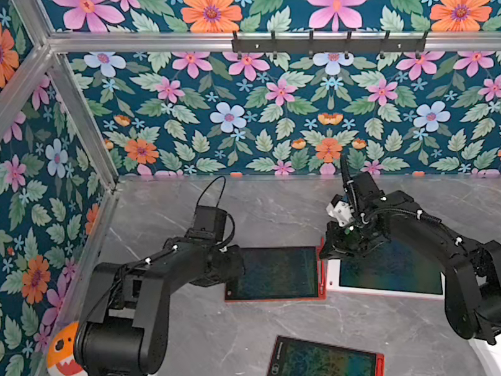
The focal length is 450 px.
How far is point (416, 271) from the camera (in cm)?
104.2
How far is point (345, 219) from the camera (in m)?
0.985
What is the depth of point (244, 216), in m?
1.150
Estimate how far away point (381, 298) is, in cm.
99.9
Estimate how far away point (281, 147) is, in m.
1.197
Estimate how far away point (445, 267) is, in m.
0.651
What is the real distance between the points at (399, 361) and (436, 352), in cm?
8.0
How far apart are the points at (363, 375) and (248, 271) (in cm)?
34.2
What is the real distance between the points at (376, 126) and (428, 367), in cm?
58.2
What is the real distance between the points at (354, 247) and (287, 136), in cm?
37.9
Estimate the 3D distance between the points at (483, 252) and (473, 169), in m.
0.643
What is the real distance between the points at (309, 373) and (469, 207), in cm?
60.0
